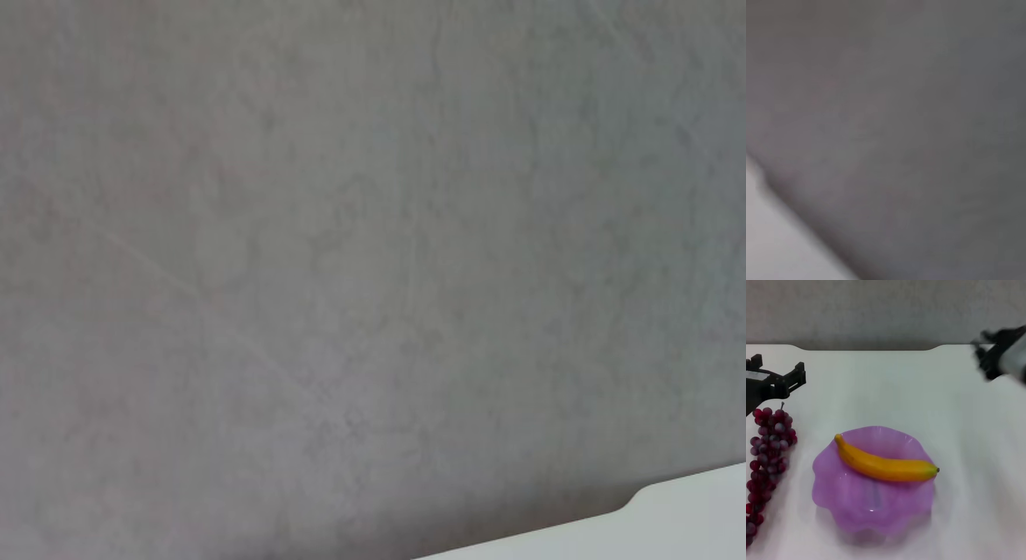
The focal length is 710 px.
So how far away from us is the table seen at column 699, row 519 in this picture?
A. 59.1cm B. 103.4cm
A. 59.1cm

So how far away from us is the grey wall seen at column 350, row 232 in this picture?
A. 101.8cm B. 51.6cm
B. 51.6cm

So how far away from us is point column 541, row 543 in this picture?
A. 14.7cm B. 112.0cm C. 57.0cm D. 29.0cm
C. 57.0cm

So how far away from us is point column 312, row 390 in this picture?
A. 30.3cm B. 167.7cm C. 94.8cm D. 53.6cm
D. 53.6cm

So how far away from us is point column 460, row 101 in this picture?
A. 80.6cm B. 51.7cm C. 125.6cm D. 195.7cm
B. 51.7cm

